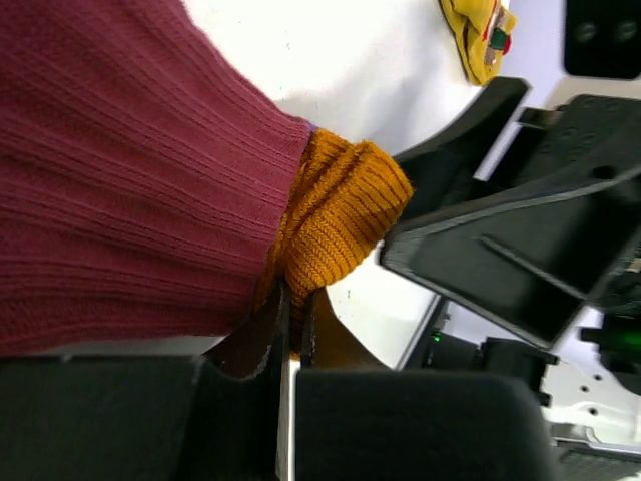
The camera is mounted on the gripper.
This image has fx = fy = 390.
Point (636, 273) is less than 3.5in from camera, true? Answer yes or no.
No.
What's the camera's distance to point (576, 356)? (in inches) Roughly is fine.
17in.
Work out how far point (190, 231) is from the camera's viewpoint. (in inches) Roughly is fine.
4in.
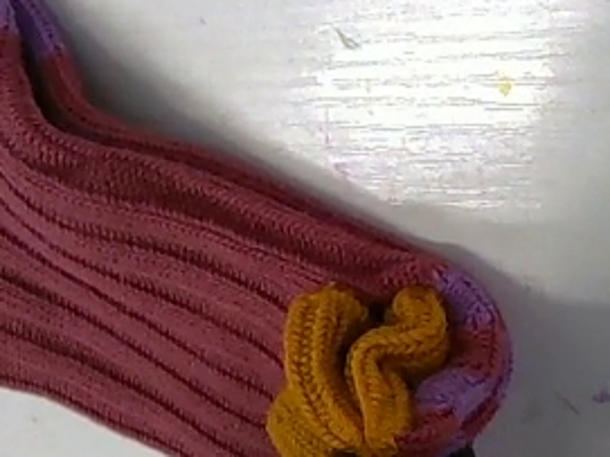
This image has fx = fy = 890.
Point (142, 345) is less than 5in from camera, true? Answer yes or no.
No.
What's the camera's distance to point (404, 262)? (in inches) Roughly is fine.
5in.
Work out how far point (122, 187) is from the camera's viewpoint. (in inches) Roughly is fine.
6in.
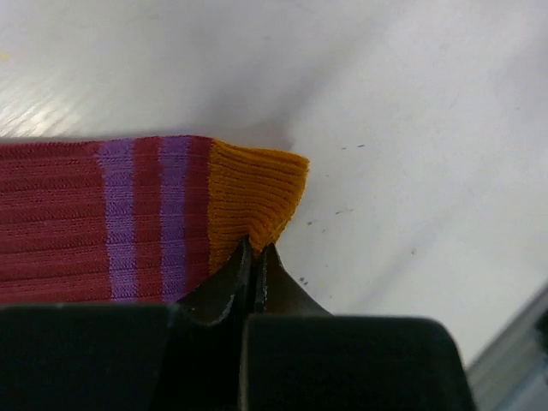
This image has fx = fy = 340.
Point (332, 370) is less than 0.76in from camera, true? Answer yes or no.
No.
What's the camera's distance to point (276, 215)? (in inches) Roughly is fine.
6in.
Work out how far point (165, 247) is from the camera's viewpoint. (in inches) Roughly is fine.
5in.
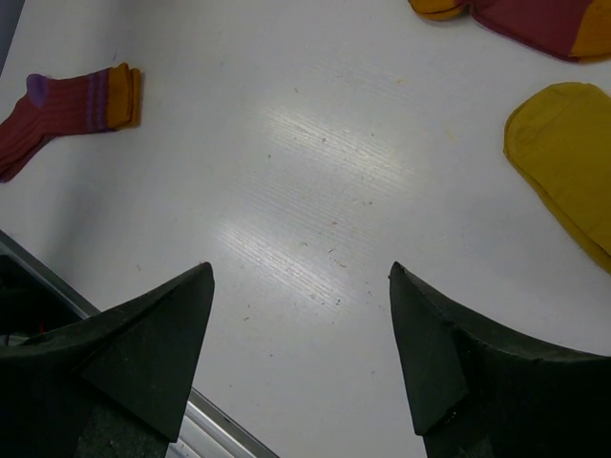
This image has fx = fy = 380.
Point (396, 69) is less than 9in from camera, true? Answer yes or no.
No.
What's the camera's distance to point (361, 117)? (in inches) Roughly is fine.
15in.
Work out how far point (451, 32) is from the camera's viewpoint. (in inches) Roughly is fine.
14in.
